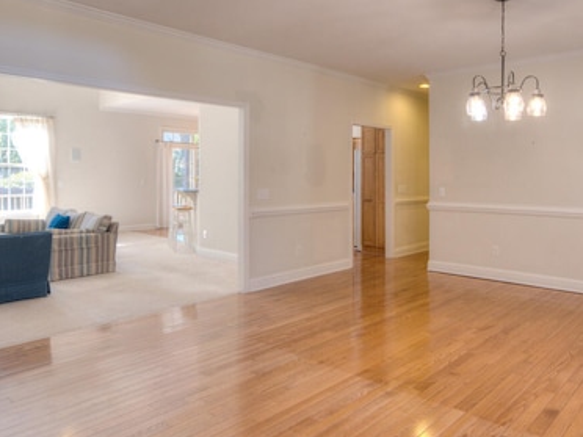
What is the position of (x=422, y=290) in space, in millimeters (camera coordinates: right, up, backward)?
(1592, -868, -5370)

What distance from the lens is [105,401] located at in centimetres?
310

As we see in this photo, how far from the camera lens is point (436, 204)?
633cm

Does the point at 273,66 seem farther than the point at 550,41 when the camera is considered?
Yes

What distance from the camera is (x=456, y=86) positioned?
5.96m

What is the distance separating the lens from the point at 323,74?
632 cm

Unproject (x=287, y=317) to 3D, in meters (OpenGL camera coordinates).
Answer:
(0.00, -0.96, -4.61)

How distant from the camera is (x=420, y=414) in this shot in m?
2.62

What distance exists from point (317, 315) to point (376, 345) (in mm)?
999

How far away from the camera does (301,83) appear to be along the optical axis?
6090 mm

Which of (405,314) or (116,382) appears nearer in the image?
(116,382)

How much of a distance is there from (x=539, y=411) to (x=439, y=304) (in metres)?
2.23

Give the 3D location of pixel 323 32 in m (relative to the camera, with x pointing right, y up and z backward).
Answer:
(0.35, 1.92, -4.62)

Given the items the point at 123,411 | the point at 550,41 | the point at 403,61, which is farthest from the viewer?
the point at 403,61

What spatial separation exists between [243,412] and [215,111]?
5806mm

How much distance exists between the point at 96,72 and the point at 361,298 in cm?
345

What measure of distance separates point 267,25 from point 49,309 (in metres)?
3.64

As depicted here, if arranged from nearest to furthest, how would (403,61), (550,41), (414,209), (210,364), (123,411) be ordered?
(123,411), (210,364), (550,41), (403,61), (414,209)

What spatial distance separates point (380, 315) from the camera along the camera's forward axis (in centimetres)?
449

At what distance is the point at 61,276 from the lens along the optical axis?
261 inches

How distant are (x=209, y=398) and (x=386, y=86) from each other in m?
5.61

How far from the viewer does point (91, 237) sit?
6.80 m

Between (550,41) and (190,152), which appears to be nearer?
(550,41)
